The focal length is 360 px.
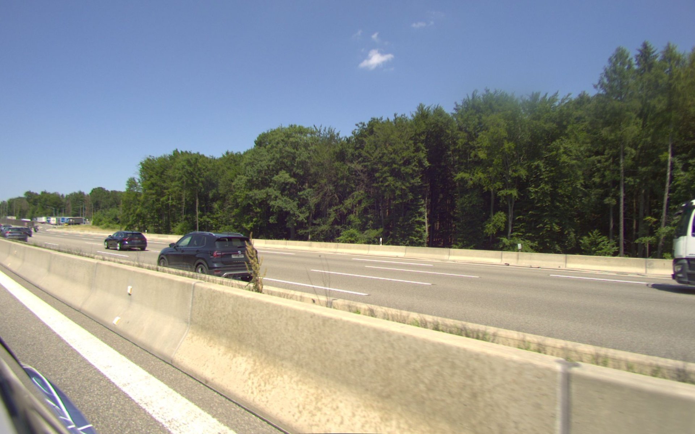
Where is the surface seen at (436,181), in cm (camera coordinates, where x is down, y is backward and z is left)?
(-621, -6791, -1773)

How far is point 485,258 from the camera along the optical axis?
23.5 m

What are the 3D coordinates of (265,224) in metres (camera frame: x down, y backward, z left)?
(1.87, -76.20, 16.22)

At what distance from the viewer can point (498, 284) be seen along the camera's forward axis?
1256 centimetres

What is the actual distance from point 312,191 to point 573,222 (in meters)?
39.3

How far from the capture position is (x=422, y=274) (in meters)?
15.6

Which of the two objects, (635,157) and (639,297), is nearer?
(639,297)

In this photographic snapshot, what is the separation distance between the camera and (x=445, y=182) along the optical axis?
6564 cm

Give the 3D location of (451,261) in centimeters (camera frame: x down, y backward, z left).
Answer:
(305, -2463, -747)

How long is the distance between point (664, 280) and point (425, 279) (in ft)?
34.9

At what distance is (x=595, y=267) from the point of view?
63.9ft

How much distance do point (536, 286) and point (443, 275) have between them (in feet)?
13.2

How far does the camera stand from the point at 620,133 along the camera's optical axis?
39703 millimetres

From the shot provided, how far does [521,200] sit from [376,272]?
1782 inches

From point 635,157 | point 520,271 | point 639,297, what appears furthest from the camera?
point 635,157

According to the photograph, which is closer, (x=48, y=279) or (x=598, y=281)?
(x=48, y=279)

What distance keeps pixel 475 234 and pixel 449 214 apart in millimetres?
19994

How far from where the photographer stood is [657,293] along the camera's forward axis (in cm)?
1123

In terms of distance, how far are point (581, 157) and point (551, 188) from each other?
503 centimetres

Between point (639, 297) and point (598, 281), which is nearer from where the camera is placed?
point (639, 297)

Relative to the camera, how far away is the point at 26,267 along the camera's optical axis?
1001cm

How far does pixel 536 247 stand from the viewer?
47715 millimetres

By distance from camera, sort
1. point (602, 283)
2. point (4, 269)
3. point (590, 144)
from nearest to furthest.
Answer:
point (4, 269)
point (602, 283)
point (590, 144)
